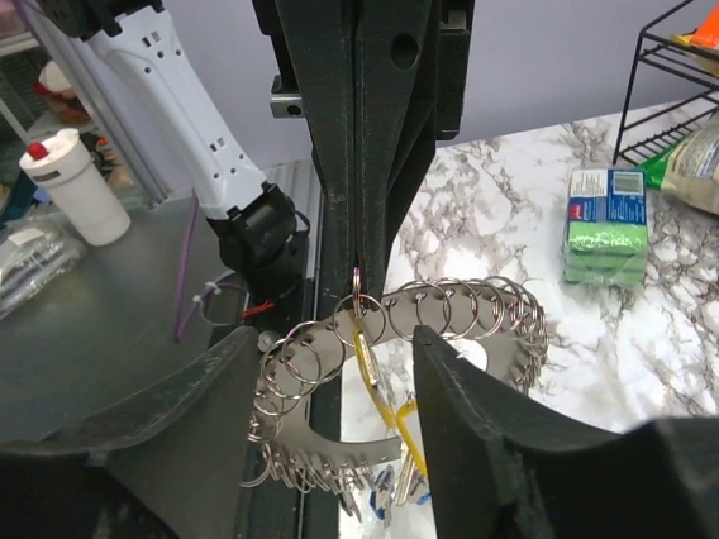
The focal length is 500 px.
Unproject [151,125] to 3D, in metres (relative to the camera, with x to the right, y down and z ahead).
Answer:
(-0.331, -0.228, 0.782)

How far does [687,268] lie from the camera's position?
51.7cm

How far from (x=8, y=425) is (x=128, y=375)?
14.9 cm

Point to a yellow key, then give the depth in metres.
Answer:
[370,367], 0.165 metres

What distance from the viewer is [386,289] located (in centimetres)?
59.3

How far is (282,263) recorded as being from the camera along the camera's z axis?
58.2 centimetres

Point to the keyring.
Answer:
(476, 309)

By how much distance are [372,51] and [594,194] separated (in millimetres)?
460

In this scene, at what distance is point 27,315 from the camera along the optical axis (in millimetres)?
709

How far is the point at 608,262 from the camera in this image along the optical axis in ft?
1.617

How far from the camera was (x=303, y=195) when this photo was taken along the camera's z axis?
30.18 inches

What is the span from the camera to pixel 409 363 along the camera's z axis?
513mm

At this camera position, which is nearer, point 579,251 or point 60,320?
point 579,251

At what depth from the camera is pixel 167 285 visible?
27.09 inches

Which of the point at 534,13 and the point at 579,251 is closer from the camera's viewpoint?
the point at 579,251

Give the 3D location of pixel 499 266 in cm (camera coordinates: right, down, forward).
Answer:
(16.2, -0.4, 57.8)

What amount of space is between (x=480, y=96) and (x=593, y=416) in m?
0.503

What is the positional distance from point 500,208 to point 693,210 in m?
0.215

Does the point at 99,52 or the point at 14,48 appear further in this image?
the point at 14,48
